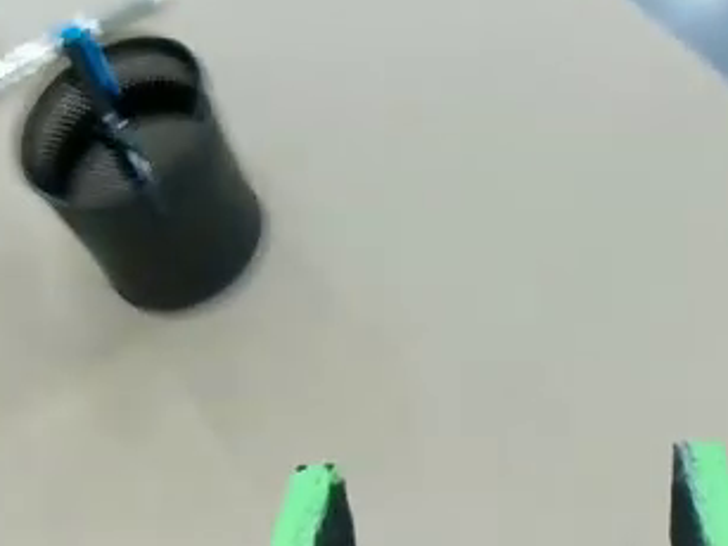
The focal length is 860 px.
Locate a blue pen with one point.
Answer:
[103, 98]

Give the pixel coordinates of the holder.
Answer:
(145, 174)

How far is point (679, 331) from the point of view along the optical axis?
31.9 centimetres

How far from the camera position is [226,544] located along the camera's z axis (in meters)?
0.308

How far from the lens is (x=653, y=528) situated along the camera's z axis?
0.285 metres

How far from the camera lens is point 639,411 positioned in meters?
0.306

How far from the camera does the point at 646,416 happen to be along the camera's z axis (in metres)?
0.305

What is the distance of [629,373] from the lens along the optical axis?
31.5 cm

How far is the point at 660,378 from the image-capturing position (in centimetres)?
31.1

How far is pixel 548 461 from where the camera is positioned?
0.302m
